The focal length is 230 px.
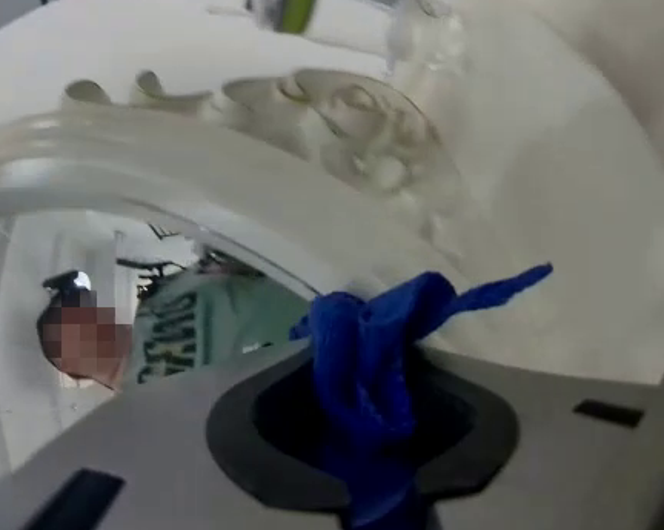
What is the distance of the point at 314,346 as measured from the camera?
0.280 ft

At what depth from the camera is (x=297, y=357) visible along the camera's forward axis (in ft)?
0.276

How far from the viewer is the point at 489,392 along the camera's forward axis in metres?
0.058

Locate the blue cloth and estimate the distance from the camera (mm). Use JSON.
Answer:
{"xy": [375, 346], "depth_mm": 79}

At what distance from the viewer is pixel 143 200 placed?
100mm

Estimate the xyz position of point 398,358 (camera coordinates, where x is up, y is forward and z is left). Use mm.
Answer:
(-34, 80, -23)

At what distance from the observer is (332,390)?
78mm

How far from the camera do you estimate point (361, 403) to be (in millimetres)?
77

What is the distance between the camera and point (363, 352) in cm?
8.0

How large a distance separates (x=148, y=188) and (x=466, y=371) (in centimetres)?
16.0

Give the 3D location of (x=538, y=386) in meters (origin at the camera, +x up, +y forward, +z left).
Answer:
(-0.040, 0.052, -0.060)

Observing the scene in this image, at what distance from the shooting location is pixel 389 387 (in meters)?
0.078
